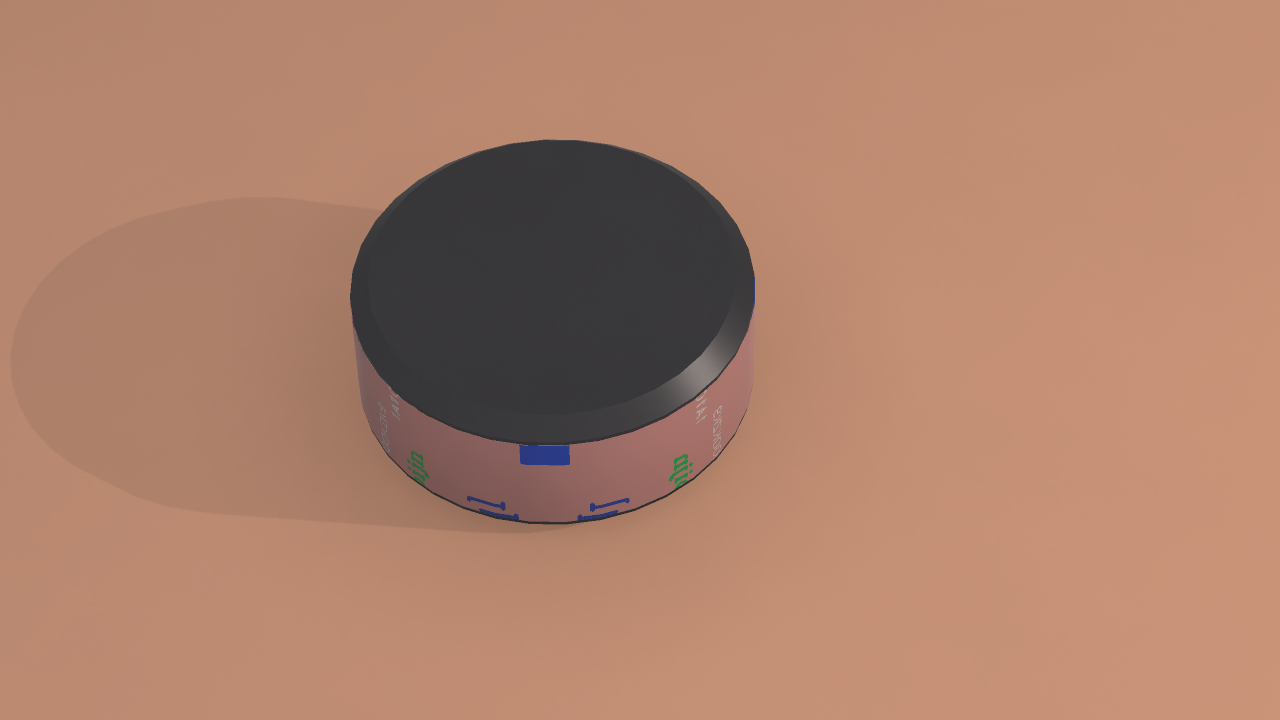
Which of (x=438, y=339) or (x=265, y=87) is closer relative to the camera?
(x=438, y=339)

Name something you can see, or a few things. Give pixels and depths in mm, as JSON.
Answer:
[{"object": "can", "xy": [554, 331], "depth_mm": 768}]

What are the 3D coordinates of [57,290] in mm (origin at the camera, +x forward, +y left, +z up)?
(824, 129, 15)

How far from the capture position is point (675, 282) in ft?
2.546

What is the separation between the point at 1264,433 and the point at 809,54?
0.148 meters

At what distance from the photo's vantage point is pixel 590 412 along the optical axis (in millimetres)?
754

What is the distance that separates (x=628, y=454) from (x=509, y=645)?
0.150 feet

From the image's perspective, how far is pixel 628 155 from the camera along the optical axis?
0.800m

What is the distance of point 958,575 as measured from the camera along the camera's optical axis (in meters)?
0.769

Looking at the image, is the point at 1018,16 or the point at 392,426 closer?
the point at 392,426

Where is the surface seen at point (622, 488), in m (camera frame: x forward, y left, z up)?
(0.769, 0.004, -0.027)

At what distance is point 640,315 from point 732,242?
2.8cm

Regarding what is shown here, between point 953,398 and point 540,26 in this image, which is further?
point 540,26

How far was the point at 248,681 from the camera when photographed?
0.754 metres

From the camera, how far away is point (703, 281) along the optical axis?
77.6 cm

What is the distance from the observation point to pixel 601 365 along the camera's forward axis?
0.761 metres

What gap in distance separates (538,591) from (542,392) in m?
0.043

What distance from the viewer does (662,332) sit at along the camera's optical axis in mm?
767
